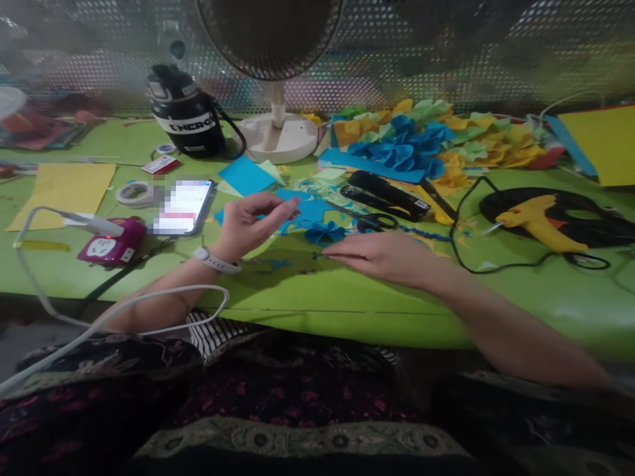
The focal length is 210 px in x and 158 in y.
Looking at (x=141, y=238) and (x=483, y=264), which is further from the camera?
(x=483, y=264)

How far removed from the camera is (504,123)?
0.525 metres

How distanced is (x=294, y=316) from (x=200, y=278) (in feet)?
0.448

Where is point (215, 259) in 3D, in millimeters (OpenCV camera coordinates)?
(-120, 33, 223)

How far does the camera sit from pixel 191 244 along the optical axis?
0.309m

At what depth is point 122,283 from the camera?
26.1cm

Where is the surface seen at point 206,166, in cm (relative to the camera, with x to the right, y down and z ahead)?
(-24.2, -20.6, 41.6)

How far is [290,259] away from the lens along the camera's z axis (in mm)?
316

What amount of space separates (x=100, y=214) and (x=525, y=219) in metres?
0.715

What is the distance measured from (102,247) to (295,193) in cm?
33.5

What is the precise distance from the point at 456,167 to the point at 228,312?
1.693 feet

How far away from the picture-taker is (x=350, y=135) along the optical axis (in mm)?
478

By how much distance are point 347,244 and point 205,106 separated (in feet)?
1.341

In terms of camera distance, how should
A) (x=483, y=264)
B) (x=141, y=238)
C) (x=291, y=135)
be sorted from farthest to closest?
(x=291, y=135)
(x=483, y=264)
(x=141, y=238)

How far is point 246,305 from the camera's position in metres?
0.273

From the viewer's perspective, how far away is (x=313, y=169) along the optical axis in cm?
43.5

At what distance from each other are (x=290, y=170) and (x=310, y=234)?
0.209 metres

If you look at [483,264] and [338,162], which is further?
[338,162]

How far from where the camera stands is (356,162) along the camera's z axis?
0.450m

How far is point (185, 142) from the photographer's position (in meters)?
0.375

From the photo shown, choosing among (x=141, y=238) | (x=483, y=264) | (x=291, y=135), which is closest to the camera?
(x=141, y=238)

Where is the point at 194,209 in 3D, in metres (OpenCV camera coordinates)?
(-0.222, -0.068, 0.339)
